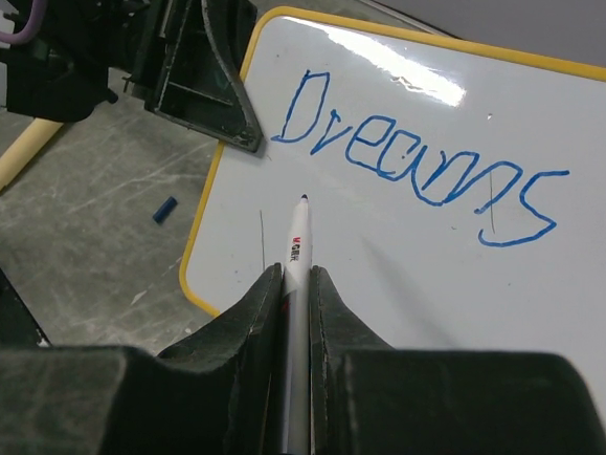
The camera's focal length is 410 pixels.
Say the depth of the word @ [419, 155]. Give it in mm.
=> 231
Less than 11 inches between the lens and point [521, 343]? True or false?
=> True.
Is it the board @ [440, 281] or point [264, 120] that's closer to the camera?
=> board @ [440, 281]
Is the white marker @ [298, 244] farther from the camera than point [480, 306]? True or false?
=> False.
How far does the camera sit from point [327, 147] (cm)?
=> 25.6
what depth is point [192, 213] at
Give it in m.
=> 0.583
